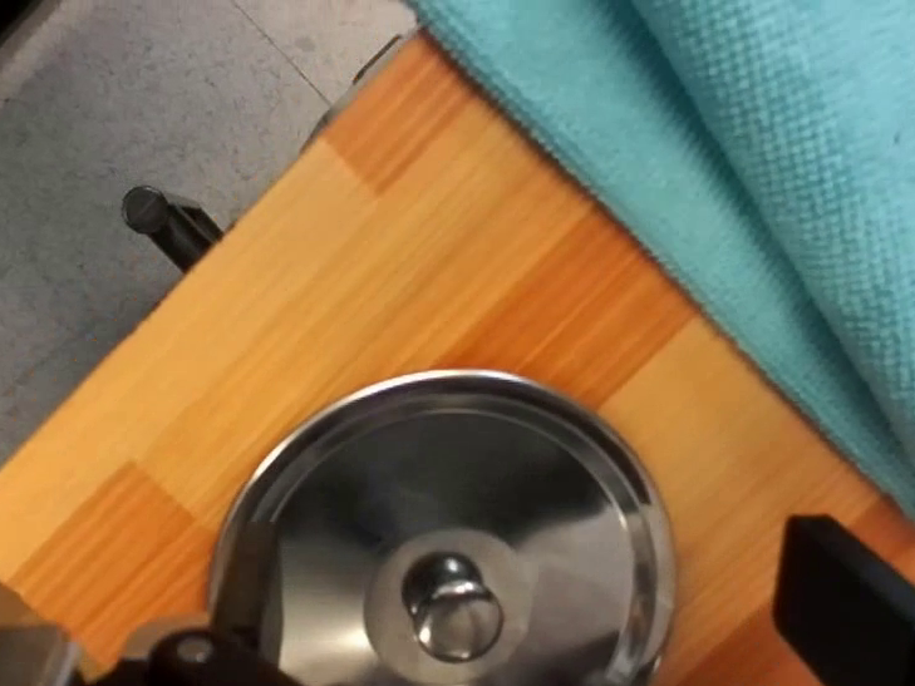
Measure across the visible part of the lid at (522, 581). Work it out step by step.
Actual size ≈ 9.4 cm
Edge pixels: (265, 458), (664, 650)
Size in the image = √((664 − 265)² + (650 − 458)²) = 443 px
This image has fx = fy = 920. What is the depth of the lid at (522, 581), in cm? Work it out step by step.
Depth = focal length × actual size ÷ size in the image = 920 × 9.4 ÷ 443 = 19.5 cm
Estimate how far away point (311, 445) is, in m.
0.182
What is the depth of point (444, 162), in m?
0.174
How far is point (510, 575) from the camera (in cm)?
19.0
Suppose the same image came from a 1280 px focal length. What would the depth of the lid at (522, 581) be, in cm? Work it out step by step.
Depth = focal length × actual size ÷ size in the image = 1280 × 9.4 ÷ 443 = 27.2 cm
